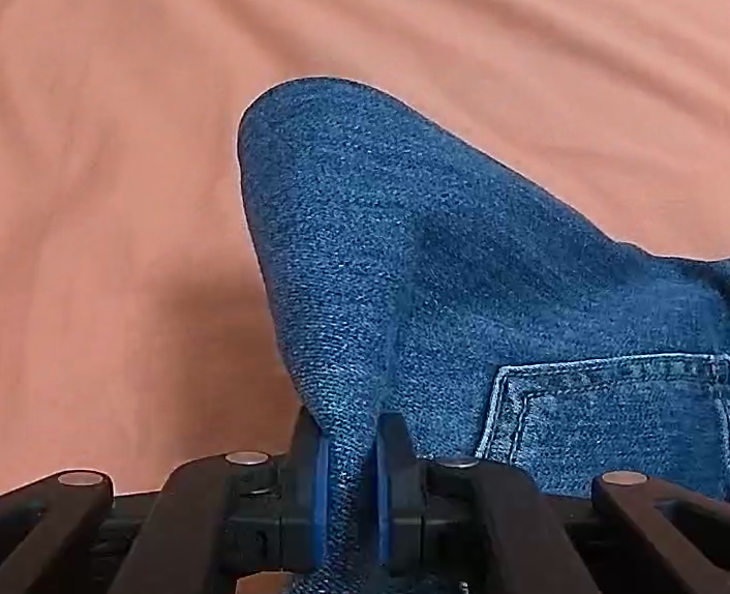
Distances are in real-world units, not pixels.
Operator: How far is the spot at 467,40 from the spot at 105,398?
Robot: 26.5 cm
Operator: As seen in the photo, which lies farther from the camera: the spot at 447,304 or the spot at 622,87?
Robot: the spot at 622,87
Operator: What depth would a depth sensor at the camera report for the spot at 434,175?
Robot: 16.6 cm
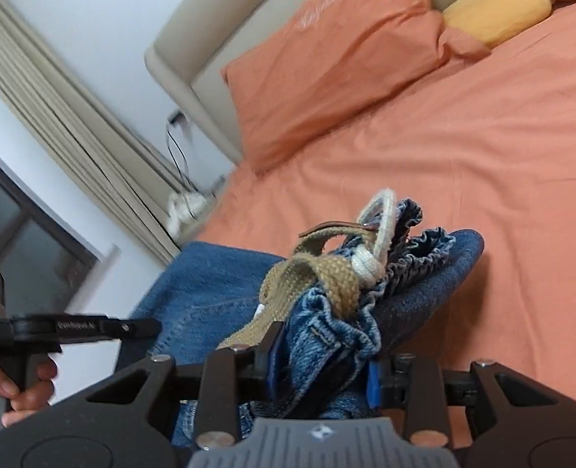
Operator: How far is the spot at 41,291 from the spot at 390,372?
Robot: 173.2 cm
Operator: As seen in the photo, which lies farther from the camera: the spot at 390,372 or the spot at 445,339?
Robot: the spot at 445,339
Operator: What depth would a depth sensor at the camera report for the spot at 41,291?
Robot: 135.4 cm
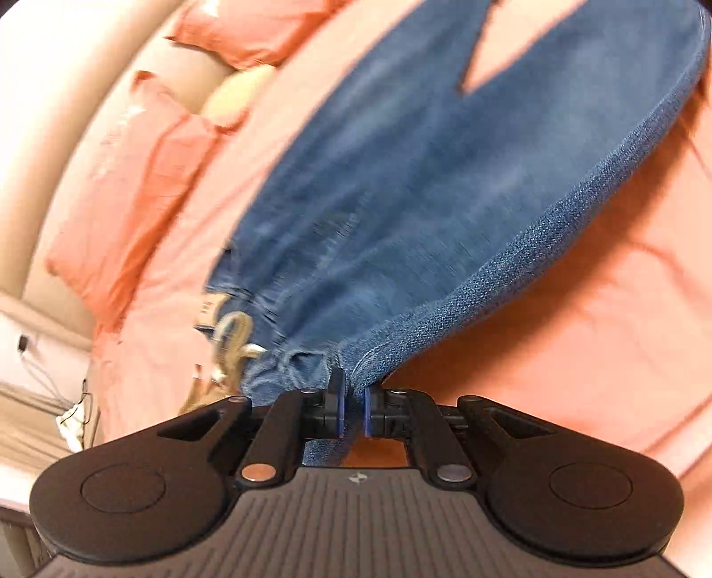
Operator: How far is the spot at 569,375 from the spot at 551,302?
Robot: 5.0 cm
Operator: As seen in the photo, which lies farther from the camera: the spot at 551,302 or the spot at 292,546?
Robot: the spot at 551,302
Operator: What depth would a depth sensor at the camera report for the spot at 151,52?
Robot: 64.2 cm
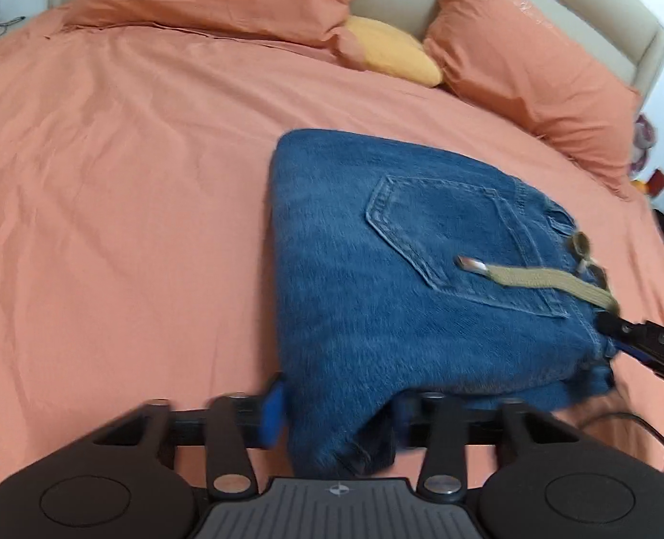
Operator: How far is the spot at 100,260 from the spot at 460,315?
Robot: 19.3 cm
Operator: As seen in the photo, which lies farther from the camera: the spot at 556,111 or the spot at 506,365?
Robot: the spot at 556,111
Operator: What depth would a depth sensor at the camera report for the spot at 100,260?
Robot: 17.2 cm
